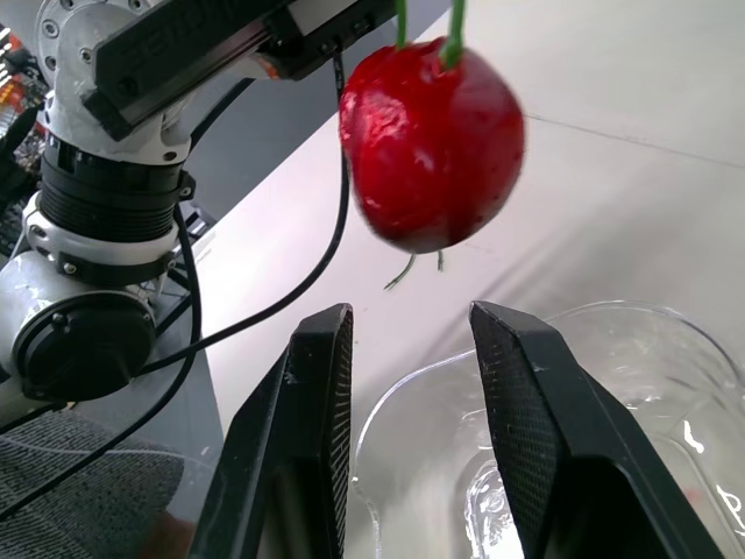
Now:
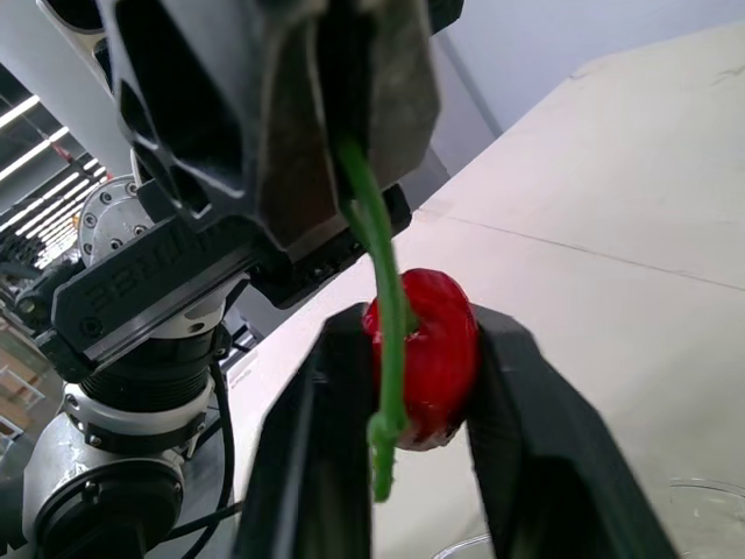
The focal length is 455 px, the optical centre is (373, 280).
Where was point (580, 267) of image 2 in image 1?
[535, 131]
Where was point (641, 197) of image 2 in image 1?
[599, 60]
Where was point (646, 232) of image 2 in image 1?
[600, 94]
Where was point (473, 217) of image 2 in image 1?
hidden
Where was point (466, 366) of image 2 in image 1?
moved
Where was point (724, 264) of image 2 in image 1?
[667, 122]
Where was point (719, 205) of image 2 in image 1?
[671, 65]
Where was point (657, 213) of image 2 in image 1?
[612, 76]
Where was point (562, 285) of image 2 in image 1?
hidden
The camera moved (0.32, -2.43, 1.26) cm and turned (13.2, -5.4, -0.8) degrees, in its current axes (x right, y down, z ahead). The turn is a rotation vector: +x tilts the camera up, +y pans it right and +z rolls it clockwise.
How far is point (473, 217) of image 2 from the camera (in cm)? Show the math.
Same point in image 1: hidden, so can't triangulate
Estimated depth ≈ 57.6 cm
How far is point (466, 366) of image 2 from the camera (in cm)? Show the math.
Same point in image 1: it moved, so can't triangulate
Estimated depth ≈ 7.2 cm
